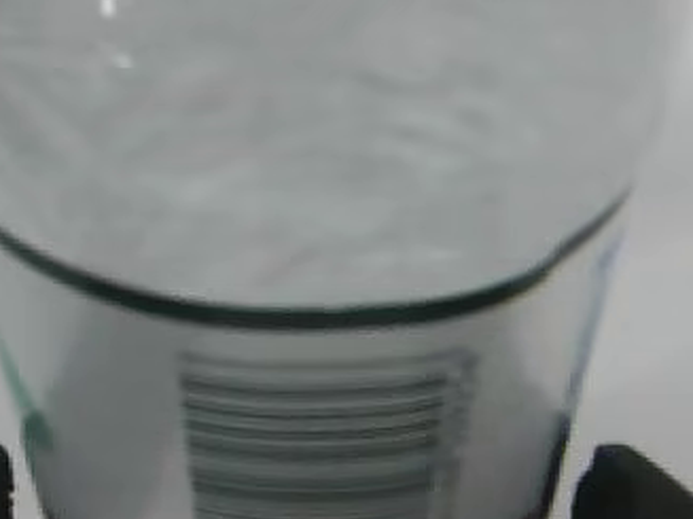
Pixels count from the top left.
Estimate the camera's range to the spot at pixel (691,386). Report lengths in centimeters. It's 23.8 centimeters away.
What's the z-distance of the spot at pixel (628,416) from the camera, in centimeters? I'd estimate 23.0 centimeters.
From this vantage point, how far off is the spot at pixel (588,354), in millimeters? 245 millimeters.
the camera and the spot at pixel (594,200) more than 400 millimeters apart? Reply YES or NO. NO
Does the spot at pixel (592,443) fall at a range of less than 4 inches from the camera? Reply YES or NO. NO
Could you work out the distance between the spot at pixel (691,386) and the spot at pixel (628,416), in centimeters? It's about 1.8 centimeters.
